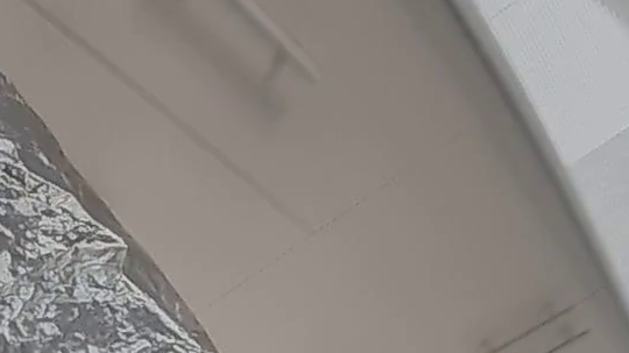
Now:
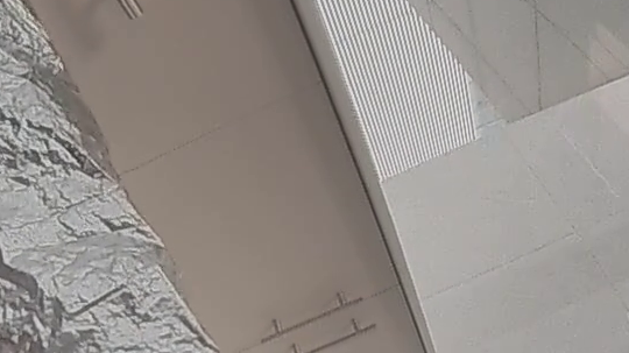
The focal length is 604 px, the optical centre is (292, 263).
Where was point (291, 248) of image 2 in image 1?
[496, 267]
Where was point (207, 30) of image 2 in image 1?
[386, 75]
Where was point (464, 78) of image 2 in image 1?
out of view
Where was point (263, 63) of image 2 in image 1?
[446, 95]
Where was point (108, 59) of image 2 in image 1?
[293, 122]
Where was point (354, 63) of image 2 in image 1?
[517, 52]
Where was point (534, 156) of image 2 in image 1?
out of view
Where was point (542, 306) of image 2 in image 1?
out of view
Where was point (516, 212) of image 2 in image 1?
out of view
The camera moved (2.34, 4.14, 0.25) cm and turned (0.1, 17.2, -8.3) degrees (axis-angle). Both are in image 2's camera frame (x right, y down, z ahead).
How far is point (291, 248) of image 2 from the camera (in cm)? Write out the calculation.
In image 1: (496, 267)
Lens distortion: small
Without the rotation = (496, 267) rotated by (-0.1, -17.2, 8.3) degrees = (305, 283)
Shift in y = 283 - 248 = 35 px
Pixels from centre = 283 - 263 = 20 px
Depth = (focal length * move down - pixels from centre * move ahead) / shift = (604 * 4.14 - 20 * 0.25) / 35 = (2500.56 - 5) / 35 = 2495.56 / 35 = 71.3 cm
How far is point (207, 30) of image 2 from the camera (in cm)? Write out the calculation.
In image 1: (386, 75)
Lens distortion: too large to triangulate
Depth ~ 46.9 cm
